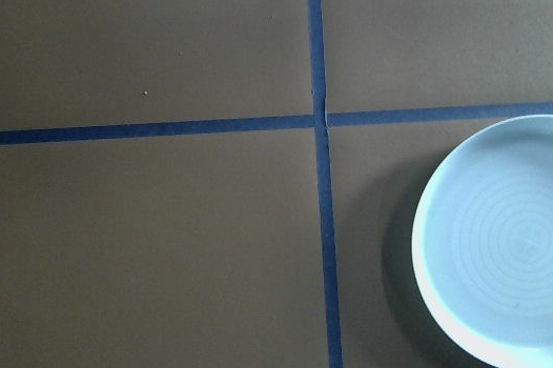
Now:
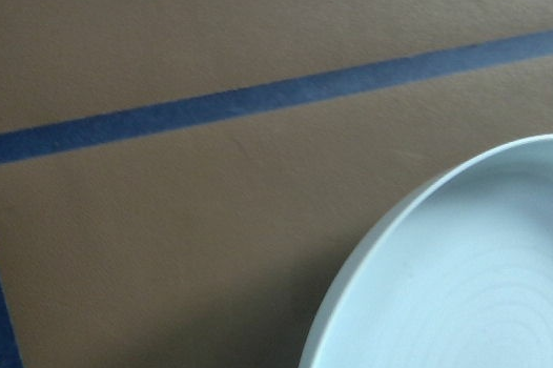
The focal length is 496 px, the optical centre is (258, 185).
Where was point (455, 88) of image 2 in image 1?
out of view
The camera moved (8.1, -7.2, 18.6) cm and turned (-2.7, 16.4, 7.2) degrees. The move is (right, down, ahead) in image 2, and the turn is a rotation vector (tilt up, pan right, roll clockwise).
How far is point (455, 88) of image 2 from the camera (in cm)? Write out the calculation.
Match in image 1: out of view, so can't triangulate
Depth ≈ 22.5 cm
